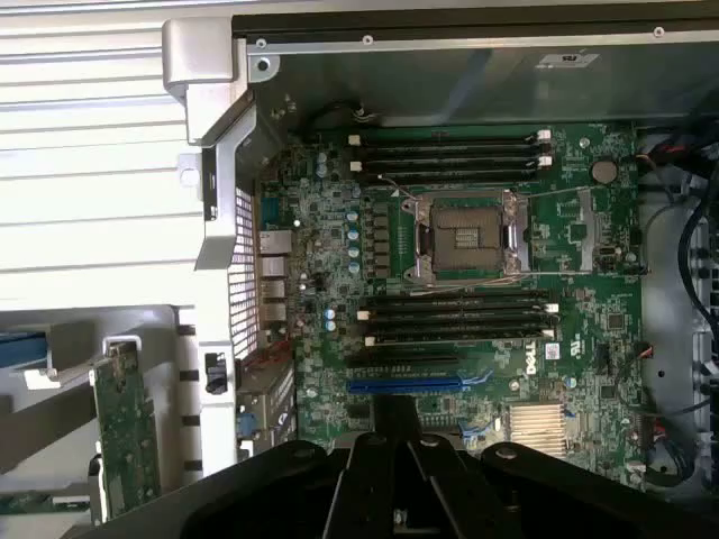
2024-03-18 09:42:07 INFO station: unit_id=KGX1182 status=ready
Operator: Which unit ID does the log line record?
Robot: The log line records the unit ID KGX1182.
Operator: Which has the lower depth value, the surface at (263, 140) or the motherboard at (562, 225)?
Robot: the surface at (263, 140)
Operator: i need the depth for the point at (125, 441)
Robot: 31.8 centimeters
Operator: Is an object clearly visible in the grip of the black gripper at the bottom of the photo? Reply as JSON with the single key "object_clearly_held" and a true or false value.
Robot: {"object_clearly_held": false}
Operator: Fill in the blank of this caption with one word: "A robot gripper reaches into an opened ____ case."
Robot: computer
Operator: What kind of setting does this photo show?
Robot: It shows the inside of an opened desktop computer case, seen from above.
